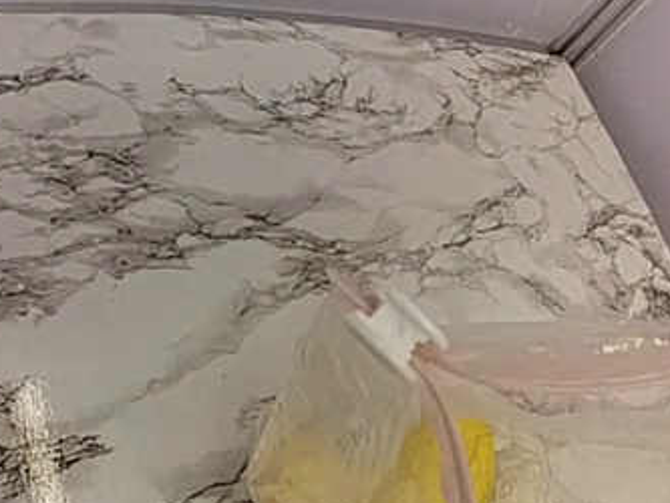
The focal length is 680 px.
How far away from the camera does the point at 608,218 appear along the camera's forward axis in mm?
612

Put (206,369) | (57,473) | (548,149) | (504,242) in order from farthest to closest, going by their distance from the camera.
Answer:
(548,149) > (504,242) > (206,369) > (57,473)

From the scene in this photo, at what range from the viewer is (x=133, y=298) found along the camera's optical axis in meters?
0.376

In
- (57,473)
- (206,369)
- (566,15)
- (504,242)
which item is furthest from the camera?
(566,15)

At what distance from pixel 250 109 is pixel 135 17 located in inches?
4.67

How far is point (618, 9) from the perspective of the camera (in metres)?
0.684

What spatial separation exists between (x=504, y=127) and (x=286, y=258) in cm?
28.2

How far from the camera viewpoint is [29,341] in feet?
1.106

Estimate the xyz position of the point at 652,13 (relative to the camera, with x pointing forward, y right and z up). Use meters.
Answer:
(0.659, 0.345, 0.265)

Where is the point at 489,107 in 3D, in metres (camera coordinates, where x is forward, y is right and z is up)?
(0.614, 0.144, 0.135)

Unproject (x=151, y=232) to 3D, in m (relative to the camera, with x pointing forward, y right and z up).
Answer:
(0.402, -0.111, 0.012)

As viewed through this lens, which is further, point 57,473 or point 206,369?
point 206,369

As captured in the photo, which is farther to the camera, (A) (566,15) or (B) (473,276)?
(A) (566,15)

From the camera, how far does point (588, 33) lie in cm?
72.1

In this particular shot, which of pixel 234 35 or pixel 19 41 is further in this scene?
pixel 234 35

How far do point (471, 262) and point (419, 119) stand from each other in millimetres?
136

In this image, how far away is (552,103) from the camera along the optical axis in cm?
66.5

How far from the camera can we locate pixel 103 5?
0.483 meters

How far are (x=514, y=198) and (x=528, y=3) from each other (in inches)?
9.90

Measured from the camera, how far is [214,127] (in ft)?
1.517

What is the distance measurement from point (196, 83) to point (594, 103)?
19.11 inches

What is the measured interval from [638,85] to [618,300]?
277 millimetres

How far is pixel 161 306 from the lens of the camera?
15.02 inches
